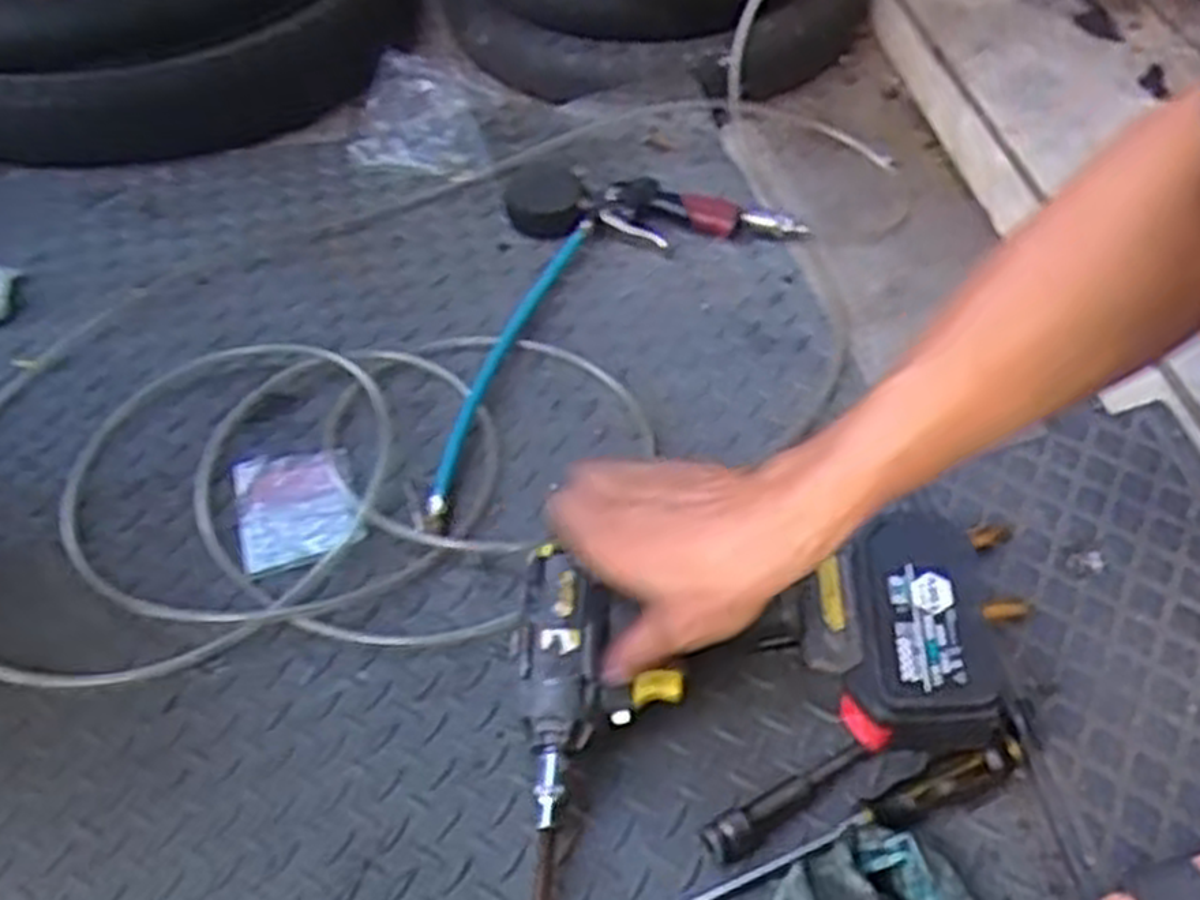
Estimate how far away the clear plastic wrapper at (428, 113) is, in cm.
109.4
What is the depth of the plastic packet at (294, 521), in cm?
77.5
